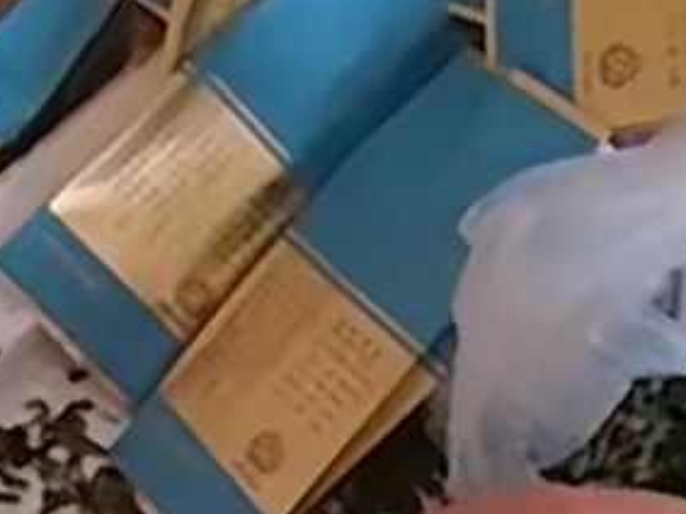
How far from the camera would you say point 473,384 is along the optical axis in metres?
0.295

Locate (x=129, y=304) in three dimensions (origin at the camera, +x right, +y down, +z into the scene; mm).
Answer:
(-51, 11, 371)

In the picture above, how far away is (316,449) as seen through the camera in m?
0.334

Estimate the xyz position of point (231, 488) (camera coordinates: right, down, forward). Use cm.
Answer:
(-2.5, 5.2, 34.4)

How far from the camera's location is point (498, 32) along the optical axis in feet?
1.163

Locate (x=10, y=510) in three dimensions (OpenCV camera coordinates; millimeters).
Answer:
(-79, 60, 361)

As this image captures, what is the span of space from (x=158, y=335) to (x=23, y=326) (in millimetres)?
33

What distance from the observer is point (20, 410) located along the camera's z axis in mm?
371

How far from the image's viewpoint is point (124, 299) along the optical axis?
0.370m

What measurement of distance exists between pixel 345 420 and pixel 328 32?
95 mm

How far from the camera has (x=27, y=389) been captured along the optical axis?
0.373 meters

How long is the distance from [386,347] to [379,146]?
5.5 centimetres

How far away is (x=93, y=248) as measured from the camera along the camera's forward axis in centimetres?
36.4

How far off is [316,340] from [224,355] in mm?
28

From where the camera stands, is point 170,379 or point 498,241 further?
point 170,379

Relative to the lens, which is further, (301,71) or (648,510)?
(301,71)

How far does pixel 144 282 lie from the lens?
369 mm

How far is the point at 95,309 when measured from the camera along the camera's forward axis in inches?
14.51

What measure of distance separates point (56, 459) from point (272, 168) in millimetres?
87

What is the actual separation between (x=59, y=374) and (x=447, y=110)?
11.4 centimetres
